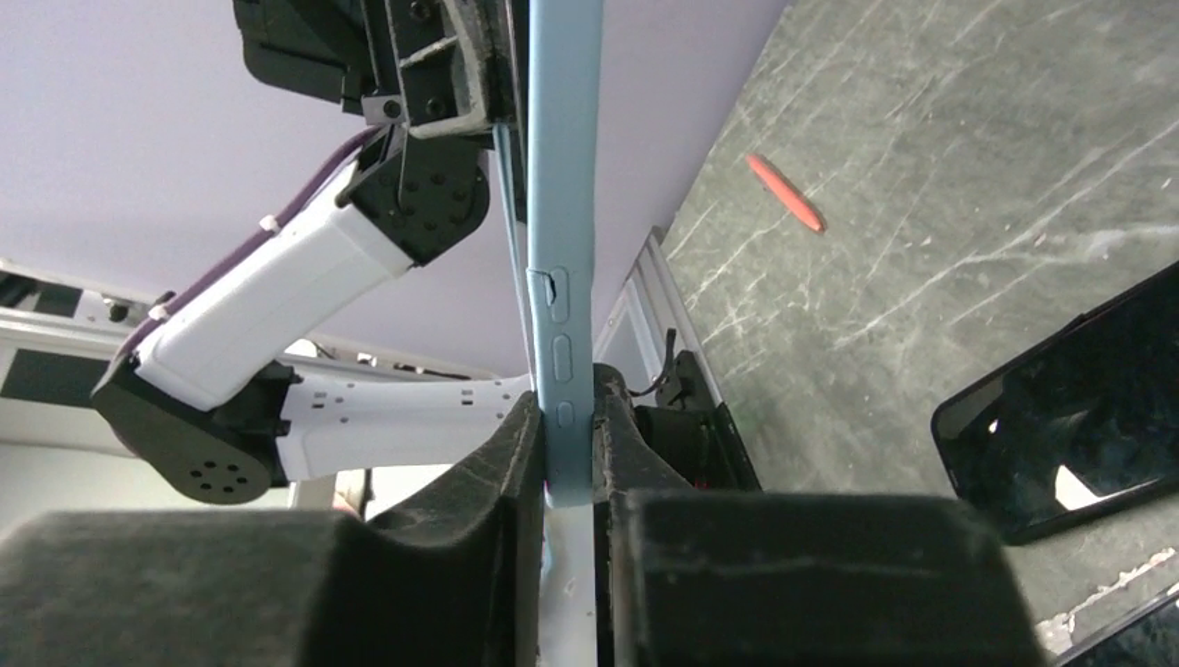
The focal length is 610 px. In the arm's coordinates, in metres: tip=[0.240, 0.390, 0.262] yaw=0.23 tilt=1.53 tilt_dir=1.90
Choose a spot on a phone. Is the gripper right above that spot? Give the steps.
Phone: at (1058, 431)
Spot straight below the gripper: (1174, 526)
Gap right in the picture ≈ -0.018 m
Gap up in the picture ≈ 0.045 m
Picture right, in the arm's axes = (cos(yaw), sin(yaw)) = (cos(0.23), sin(0.23)) = (0.974, 0.228)
Picture up, in the arm's axes = (-sin(yaw), cos(yaw)) = (-0.228, 0.974)
Move = gap right * picture right + gap up * picture up = -0.018 * (0.974, 0.228) + 0.045 * (-0.228, 0.974) = (-0.028, 0.040) m
Goal = tip + move = (0.240, 0.390) + (-0.028, 0.040) = (0.212, 0.430) m
Length of the move = sqrt((-0.028)^2 + 0.040^2) = 0.049 m
Lined up (within 0.02 m)? 0.049 >= 0.02, so no
